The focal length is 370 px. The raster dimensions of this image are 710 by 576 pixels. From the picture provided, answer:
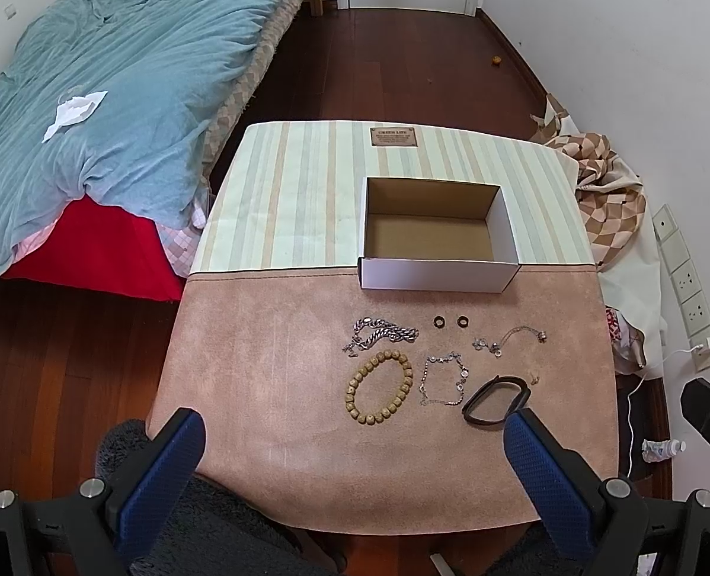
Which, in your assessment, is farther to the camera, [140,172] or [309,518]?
[140,172]

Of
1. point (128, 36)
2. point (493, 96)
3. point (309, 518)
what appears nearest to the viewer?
point (309, 518)

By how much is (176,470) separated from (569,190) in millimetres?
641

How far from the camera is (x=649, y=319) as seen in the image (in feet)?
2.111

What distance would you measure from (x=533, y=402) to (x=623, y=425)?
649 mm

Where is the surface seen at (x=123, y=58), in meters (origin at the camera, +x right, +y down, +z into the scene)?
(-0.531, -0.541, 0.588)

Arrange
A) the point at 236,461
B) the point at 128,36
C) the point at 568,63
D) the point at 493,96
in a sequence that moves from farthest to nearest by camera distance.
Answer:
1. the point at 493,96
2. the point at 568,63
3. the point at 128,36
4. the point at 236,461

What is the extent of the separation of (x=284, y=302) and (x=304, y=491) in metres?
0.220

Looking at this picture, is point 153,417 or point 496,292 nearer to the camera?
point 153,417

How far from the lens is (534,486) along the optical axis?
84 millimetres

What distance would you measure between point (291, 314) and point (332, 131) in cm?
34.1

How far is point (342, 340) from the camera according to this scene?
410 millimetres

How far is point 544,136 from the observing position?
949 millimetres

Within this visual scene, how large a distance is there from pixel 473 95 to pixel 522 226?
1223 millimetres

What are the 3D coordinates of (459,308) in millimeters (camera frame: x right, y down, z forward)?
(125, 24, 426)

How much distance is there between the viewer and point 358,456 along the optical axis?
1.144 feet

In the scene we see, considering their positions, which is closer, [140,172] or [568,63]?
[140,172]

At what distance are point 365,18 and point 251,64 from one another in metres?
1.651

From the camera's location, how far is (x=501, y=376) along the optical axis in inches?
15.20

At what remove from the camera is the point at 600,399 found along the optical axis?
364 millimetres

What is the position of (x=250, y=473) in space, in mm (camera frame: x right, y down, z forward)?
(-111, 196, 337)

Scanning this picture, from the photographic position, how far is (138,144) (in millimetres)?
433

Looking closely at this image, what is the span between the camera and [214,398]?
1.236 ft
